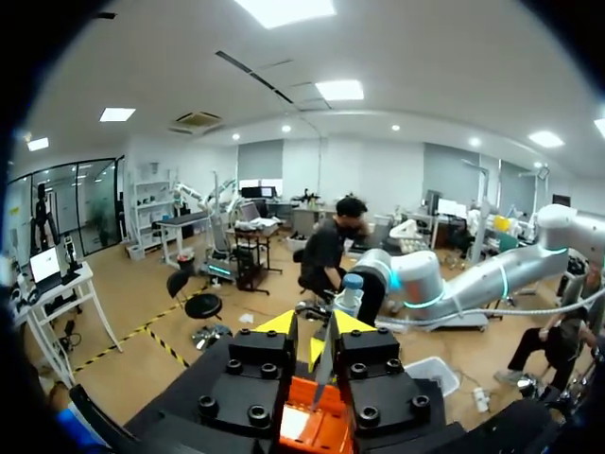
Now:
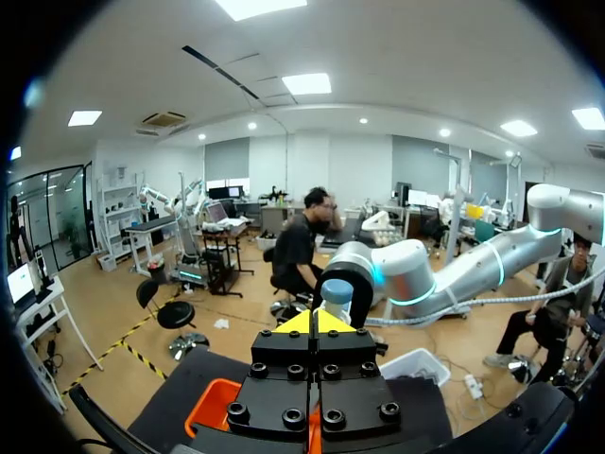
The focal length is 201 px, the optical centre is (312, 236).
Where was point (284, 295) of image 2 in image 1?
[310, 295]
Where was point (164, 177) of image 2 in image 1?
[197, 174]
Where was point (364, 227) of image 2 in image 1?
[392, 234]
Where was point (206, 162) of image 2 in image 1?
[239, 161]
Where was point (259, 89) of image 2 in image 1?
[293, 94]
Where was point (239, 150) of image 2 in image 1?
[273, 152]
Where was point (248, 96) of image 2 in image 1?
[282, 100]
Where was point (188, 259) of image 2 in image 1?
[218, 255]
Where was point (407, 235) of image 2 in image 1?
[435, 245]
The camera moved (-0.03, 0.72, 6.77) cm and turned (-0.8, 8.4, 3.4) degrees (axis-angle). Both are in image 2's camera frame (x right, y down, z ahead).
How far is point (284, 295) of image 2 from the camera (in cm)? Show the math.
Match in image 1: (310, 295)
Lens distortion: small
Without the rotation = (310, 295) rotated by (0.8, -8.4, -3.4) degrees = (284, 293)
Disparity in y = 293 - 295 = -2 px, too small to triangulate
Estimated depth ≈ 217.0 cm
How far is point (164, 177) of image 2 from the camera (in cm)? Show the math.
Match in image 1: (197, 174)
Lens distortion: too large to triangulate
Estimated depth ≈ 388.5 cm
